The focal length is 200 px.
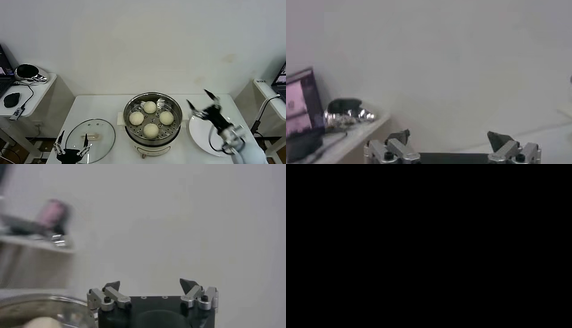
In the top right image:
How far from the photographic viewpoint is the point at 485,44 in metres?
0.648

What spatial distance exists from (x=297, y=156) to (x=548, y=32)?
2.561 feet

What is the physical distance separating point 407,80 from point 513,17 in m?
0.416

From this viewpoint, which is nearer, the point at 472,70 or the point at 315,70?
the point at 472,70

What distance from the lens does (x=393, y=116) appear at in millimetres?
768

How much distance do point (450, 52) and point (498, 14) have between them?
0.195 metres

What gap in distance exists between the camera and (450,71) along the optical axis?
2.258 ft

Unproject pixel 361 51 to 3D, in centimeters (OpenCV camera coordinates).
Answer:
(-25.1, -11.5, 76.2)

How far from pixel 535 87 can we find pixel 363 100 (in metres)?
0.624

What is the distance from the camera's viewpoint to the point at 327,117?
720mm

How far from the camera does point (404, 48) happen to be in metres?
0.719

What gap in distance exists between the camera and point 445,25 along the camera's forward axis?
0.672m

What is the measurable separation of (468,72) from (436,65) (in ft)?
0.373

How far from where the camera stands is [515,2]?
609 mm

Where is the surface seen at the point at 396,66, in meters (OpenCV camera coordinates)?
(-0.117, -0.055, 0.736)

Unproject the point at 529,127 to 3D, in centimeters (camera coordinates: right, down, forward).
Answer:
(33.7, 15.2, 64.3)

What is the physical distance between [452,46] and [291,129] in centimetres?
72.2

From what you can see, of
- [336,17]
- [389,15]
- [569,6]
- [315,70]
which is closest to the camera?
[569,6]

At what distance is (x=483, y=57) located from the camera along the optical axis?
2.148ft

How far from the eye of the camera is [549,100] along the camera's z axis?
619mm

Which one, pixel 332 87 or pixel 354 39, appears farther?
pixel 332 87

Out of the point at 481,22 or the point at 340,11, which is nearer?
the point at 481,22

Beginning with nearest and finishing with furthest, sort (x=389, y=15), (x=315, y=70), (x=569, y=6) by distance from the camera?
(x=569, y=6) < (x=389, y=15) < (x=315, y=70)
